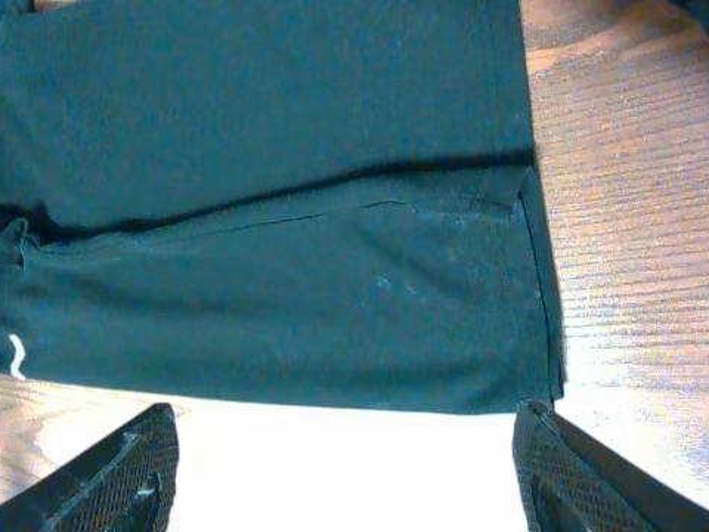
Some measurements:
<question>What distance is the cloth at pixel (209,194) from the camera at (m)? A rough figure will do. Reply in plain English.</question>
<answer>Somewhere near 0.33 metres.</answer>
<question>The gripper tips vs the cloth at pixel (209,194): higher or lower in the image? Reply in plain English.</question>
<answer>In the image, the gripper tips appear lower than the cloth at pixel (209,194).</answer>
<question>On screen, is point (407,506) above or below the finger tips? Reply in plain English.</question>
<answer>Point (407,506) appears below the finger tips in the photo.</answer>
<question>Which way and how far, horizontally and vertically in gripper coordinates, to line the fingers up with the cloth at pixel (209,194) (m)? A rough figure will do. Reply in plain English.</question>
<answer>Go 0.09 metres to the left and 0.02 metres down.</answer>
